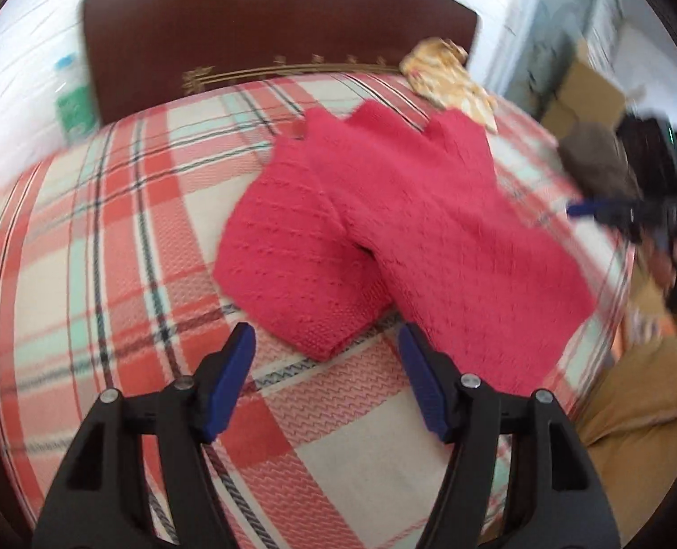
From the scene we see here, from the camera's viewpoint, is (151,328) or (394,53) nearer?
(151,328)

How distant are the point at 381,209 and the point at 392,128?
5.19 inches

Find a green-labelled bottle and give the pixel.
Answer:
(72,108)

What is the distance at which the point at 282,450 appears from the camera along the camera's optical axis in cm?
11.3

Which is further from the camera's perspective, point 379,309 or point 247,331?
point 379,309

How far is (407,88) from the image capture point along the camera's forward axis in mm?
414

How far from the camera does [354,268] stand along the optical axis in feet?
0.556

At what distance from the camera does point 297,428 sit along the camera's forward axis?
121mm

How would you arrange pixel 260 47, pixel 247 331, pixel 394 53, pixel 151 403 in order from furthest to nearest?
1. pixel 394 53
2. pixel 260 47
3. pixel 247 331
4. pixel 151 403

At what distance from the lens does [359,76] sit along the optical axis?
0.414 meters

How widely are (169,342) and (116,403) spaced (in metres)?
0.079

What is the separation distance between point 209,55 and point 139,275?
13.55 inches

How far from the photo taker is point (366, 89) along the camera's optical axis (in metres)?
0.384

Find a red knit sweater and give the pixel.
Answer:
(404, 228)

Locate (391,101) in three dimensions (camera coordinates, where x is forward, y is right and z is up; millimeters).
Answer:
(371, 87, 276)

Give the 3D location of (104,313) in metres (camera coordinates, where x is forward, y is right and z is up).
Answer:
(0.129, -0.151, -0.027)

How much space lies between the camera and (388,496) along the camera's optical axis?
106mm

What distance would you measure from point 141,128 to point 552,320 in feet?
1.599

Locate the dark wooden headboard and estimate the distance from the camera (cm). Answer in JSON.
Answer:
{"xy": [270, 37], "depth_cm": 29.6}

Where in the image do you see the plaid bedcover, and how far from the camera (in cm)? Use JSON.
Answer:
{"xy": [114, 246], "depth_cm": 15.7}

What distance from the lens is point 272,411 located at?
12.3 cm
